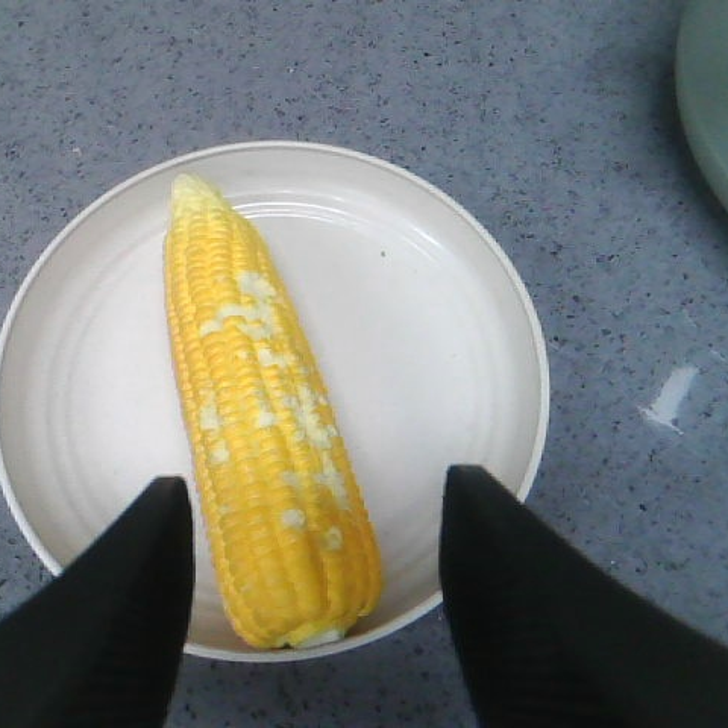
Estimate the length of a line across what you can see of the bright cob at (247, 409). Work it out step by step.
Physical size ~ 4.4 cm
Edges: (187, 424), (324, 391)
Apparent size = sqrt((324 - 187)**2 + (424 - 391)**2) = 141 px
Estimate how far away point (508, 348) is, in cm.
27.2
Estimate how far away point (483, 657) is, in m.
0.100
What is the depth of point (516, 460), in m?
0.246
